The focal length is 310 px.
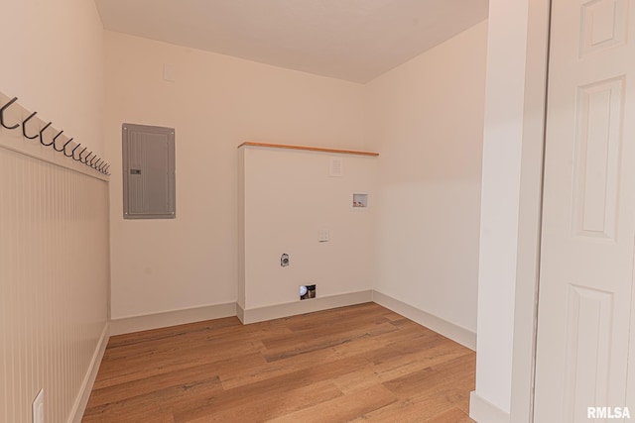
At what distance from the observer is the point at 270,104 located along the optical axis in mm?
3354

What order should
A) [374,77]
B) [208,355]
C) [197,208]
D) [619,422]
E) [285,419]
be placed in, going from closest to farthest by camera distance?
[619,422], [285,419], [208,355], [197,208], [374,77]

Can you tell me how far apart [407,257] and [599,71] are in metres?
2.25

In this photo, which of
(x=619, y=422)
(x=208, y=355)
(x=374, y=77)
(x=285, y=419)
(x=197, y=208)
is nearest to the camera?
(x=619, y=422)

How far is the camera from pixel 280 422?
1.66 metres

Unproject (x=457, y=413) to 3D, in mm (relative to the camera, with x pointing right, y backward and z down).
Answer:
(791, -1743, 1141)

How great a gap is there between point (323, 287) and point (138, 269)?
5.97 feet

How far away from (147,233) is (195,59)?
1.72 m

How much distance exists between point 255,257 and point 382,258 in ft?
4.78

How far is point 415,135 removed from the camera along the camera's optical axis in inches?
122

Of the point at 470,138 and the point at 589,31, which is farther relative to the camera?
the point at 470,138

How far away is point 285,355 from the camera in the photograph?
239cm

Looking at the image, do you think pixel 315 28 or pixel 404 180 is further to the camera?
pixel 404 180

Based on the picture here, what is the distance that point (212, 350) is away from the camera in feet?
8.09

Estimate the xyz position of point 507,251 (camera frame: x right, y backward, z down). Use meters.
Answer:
(0.96, -1.56, 0.20)

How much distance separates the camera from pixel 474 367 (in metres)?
2.23

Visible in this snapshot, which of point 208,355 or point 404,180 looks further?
point 404,180

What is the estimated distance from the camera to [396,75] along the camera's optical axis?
3.37m

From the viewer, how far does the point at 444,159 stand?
2793 mm

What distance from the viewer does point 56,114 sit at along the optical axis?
55.7 inches

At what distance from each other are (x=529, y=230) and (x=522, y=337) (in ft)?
1.70

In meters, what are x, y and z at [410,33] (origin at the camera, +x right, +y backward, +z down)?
(0.80, -2.68, -1.55)

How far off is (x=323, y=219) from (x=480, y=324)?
1.92 metres
